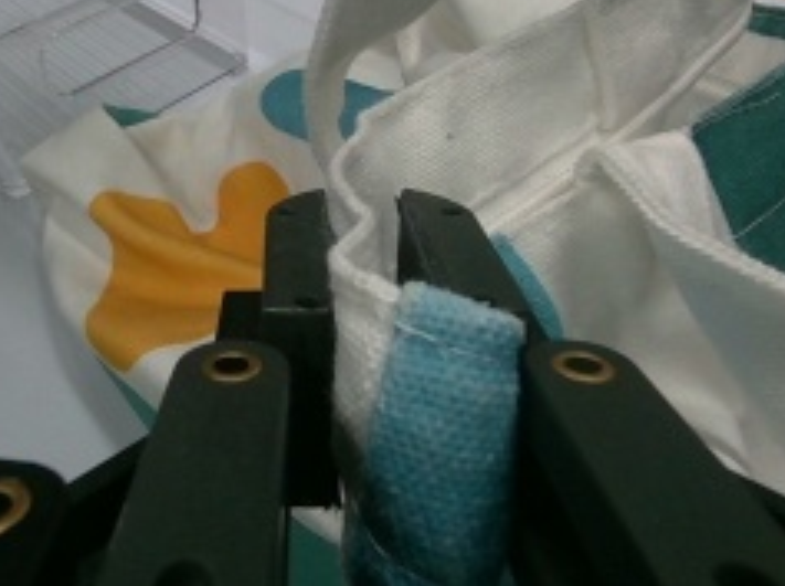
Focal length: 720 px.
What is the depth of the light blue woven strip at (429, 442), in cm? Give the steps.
Physical size ≈ 1.5 cm
Edges: (364, 441), (513, 445)
Size in pixels = sqrt((513 - 364)^2 + (445 - 441)^2) = 149 px
Distance = focal length * physical size / size in pixels = 720 * 1.5 / 149 = 7.2 cm
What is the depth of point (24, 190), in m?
0.33
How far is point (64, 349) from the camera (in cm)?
26.9
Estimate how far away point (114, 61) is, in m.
0.40
